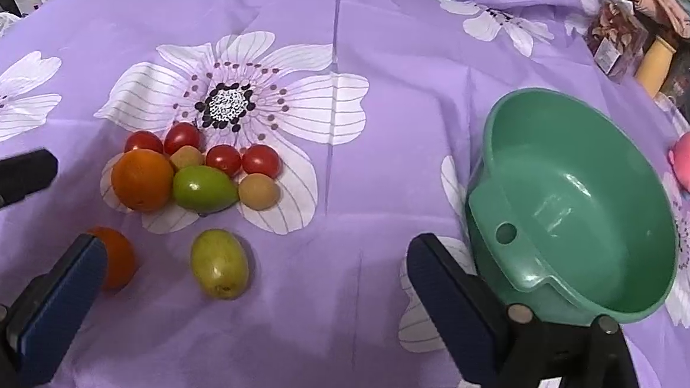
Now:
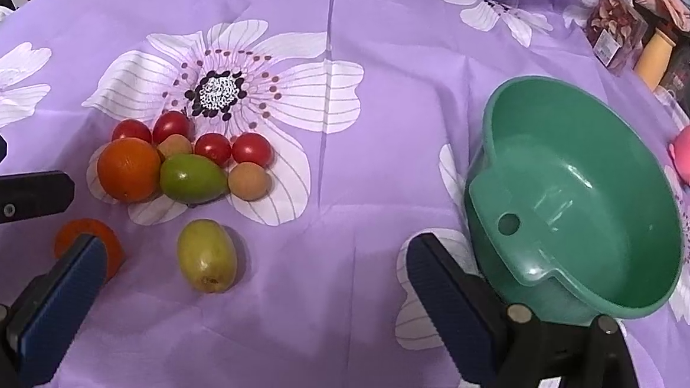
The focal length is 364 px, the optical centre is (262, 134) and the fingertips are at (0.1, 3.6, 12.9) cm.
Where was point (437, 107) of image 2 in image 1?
[440, 119]
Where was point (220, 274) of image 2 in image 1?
[233, 282]
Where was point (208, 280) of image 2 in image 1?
[221, 288]
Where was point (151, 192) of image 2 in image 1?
[164, 201]
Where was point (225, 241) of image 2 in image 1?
[236, 249]
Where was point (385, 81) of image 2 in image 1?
[390, 93]
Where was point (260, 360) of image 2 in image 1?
[270, 362]
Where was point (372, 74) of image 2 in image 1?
[377, 86]
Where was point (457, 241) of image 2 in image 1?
[458, 249]
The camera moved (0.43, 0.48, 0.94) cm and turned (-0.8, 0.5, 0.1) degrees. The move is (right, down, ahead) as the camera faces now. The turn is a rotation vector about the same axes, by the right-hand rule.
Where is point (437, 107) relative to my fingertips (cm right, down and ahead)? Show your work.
Match in image 1: (440, 119)
Lens distortion: too large to triangulate
Depth by eye: about 26.9 cm
Right of the camera: about 14.2 cm
Down from the camera: about -2.2 cm
Offset = (right, down, depth) - fingertips = (14.2, -2.2, 26.9) - (0.1, 3.6, 12.9) = (14.1, -5.8, 14.0) cm
Would the fingertips close on that exact spot? no
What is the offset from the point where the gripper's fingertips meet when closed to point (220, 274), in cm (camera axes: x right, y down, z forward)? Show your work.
Match in image 1: (233, 282)
Lens distortion: small
Corrected for the turn = (233, 282) rotated by (0.8, -0.5, -0.1) degrees = (230, 276)
Disparity in x = 230 - 220 = 10 px
Pixels from centre = 230 - 262 = -32 px
Depth = (focal length * move right - pixels from centre * move ahead) / disparity = (364 * 0.43 - (-32) * 0.94) / 10 = (156.52 - (-30.08)) / 10 = 186.6 / 10 = 18.7 cm
Right of the camera: about -2.2 cm
Down from the camera: about 7.6 cm
Offset = (right, down, depth) - fingertips = (-2.2, 7.6, 18.7) - (0.1, 3.6, 12.9) = (-2.3, 4.0, 5.8) cm
Would the fingertips close on that exact spot? no
